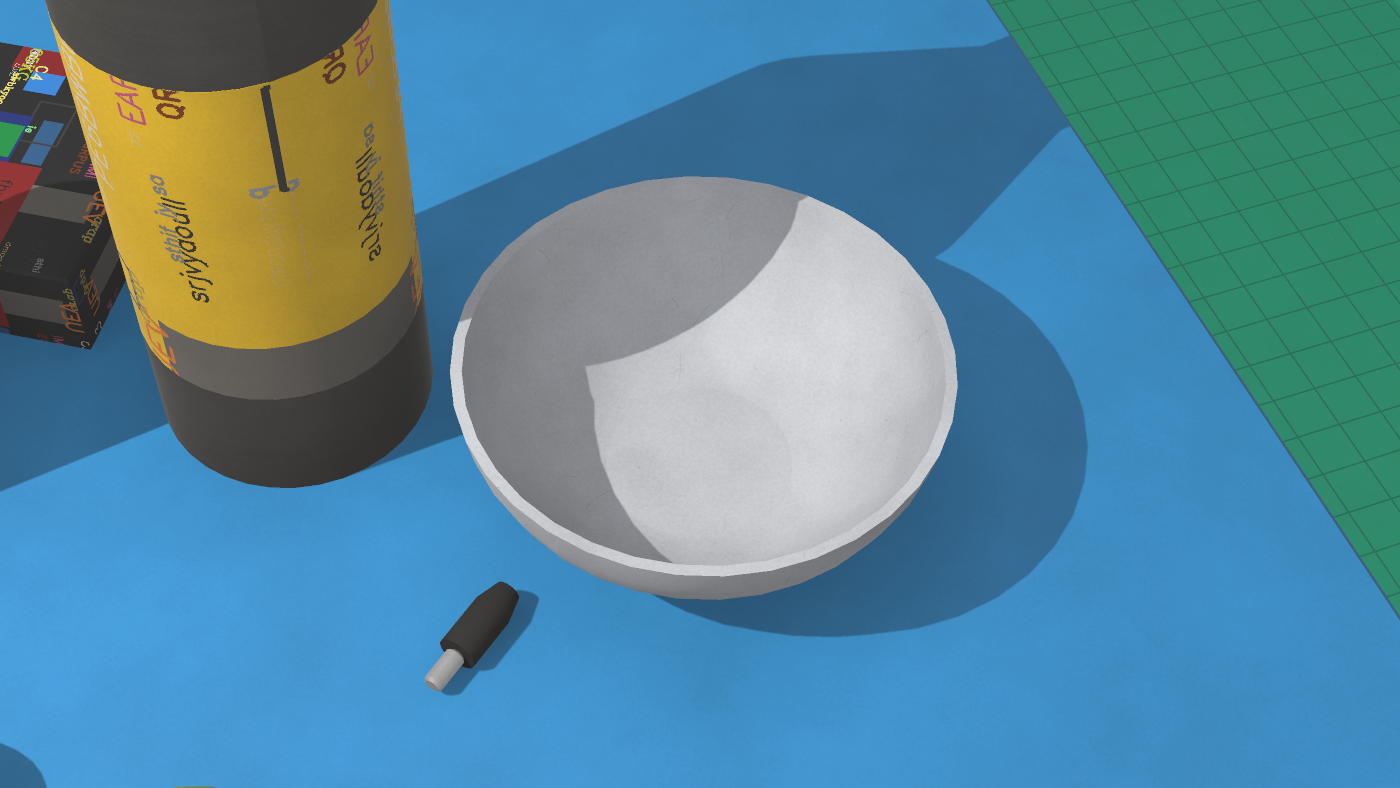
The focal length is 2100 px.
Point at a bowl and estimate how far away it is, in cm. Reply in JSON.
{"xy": [703, 385], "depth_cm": 59.2}
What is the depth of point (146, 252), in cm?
50.5
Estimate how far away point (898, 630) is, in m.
0.55
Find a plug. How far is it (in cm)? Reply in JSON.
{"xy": [473, 633], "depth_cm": 53.4}
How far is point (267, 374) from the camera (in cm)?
53.2
